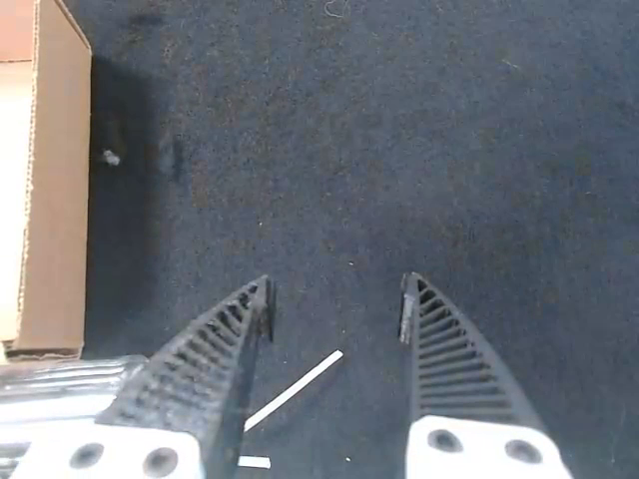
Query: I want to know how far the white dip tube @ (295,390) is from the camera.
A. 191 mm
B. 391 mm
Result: A. 191 mm
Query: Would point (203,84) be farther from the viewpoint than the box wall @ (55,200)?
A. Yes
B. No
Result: A. Yes
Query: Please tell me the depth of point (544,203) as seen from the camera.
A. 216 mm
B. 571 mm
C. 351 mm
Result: A. 216 mm
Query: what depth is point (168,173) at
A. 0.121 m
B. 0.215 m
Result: B. 0.215 m
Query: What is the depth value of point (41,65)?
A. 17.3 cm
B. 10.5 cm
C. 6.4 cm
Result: A. 17.3 cm
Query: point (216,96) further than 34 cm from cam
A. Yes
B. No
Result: B. No
